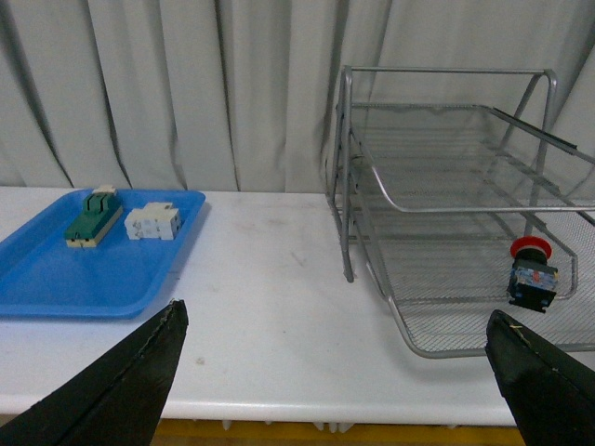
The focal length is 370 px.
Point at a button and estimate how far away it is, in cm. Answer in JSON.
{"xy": [534, 272], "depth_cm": 32.9}
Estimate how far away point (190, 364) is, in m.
0.39
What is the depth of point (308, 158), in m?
0.69
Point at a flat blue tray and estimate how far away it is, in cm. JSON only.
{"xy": [55, 278], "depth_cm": 51.4}
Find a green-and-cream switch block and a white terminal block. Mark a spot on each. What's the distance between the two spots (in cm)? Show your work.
Green-and-cream switch block: at (92, 217), depth ≈ 58.1 cm
White terminal block: at (152, 221), depth ≈ 56.7 cm
Offset across the image ≈ 10.2 cm
Depth offset = 58.1 - 56.7 = 1.4 cm
Distance = √(offset across the image² + depth offset²) = √(10.2² + 1.4²) = 10.3 cm
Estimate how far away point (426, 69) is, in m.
0.57
